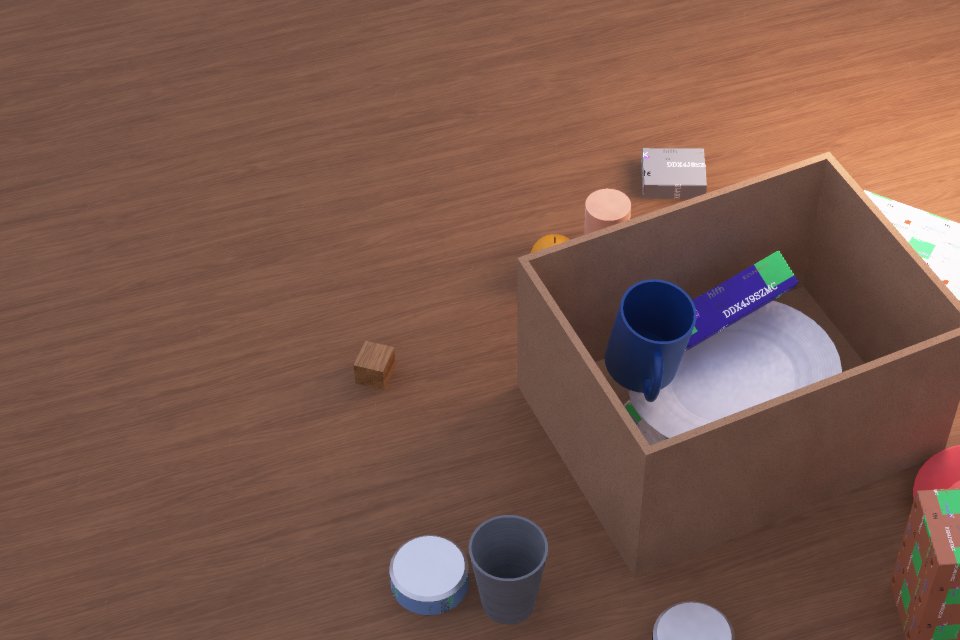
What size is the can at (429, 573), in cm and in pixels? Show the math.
Actual span ≈ 8.7 cm
Edges: (429, 535), (429, 614)
Span in the image = 614 - 535 = 79 px
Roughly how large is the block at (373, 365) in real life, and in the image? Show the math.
Actual span ≈ 5.2 cm
Edges: (369, 386), (379, 344)
Span in the image = √((379 - 369)² + (386 - 344)²) = 43 px
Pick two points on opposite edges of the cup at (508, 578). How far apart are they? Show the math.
Actual span ≈ 11.8 cm
Edges: (508, 515), (508, 624)
Span in the image = 624 - 515 = 109 px
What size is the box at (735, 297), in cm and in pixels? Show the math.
Actual span ≈ 12.3 cm
Edges: (696, 321), (789, 267)
Span in the image = √((789 - 696)² + (321 - 267)²) = 108 px
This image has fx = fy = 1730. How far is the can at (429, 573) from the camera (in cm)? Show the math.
Depth = focal length · actual span / span in the image = 1730 · 8.7 / 79 = 190.5 cm
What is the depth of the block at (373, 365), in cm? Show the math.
Depth = focal length · actual span / span in the image = 1730 · 5.2 / 43 = 209.2 cm
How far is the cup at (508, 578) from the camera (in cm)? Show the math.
Depth = focal length · actual span / span in the image = 1730 · 11.8 / 109 = 187.3 cm
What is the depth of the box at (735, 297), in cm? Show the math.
Depth = focal length · actual span / span in the image = 1730 · 12.3 / 108 = 197.0 cm
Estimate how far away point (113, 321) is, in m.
2.15
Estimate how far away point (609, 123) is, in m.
2.38
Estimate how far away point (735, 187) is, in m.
1.97
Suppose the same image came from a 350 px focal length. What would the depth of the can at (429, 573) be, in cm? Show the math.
Depth = focal length · actual span / span in the image = 350 · 8.7 / 79 = 38.5 cm
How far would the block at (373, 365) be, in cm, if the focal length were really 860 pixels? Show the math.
Depth = focal length · actual span / span in the image = 860 · 5.2 / 43 = 104.0 cm
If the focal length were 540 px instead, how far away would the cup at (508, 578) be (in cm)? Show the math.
Depth = focal length · actual span / span in the image = 540 · 11.8 / 109 = 58.5 cm
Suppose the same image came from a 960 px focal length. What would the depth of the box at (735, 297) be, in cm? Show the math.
Depth = focal length · actual span / span in the image = 960 · 12.3 / 108 = 109.3 cm
